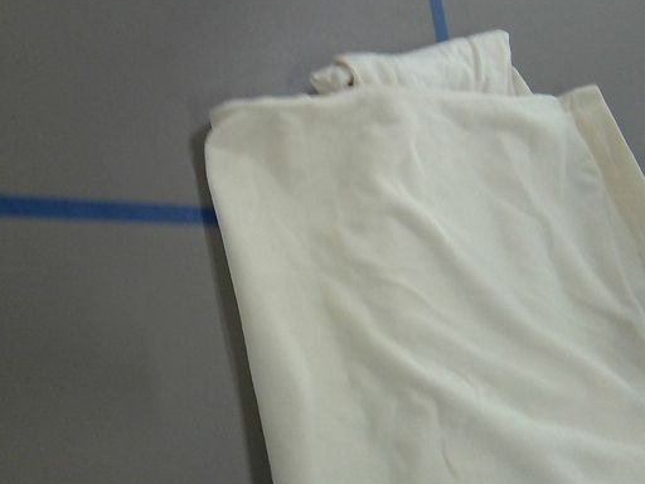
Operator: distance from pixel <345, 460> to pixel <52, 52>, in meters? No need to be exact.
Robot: 0.23 m
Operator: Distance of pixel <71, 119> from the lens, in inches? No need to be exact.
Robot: 10 in
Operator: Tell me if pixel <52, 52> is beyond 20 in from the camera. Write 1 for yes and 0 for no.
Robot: 0
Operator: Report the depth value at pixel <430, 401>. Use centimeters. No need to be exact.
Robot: 28 cm
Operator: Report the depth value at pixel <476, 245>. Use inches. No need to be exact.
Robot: 13 in
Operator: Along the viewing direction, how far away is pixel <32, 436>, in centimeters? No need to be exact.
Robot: 22 cm
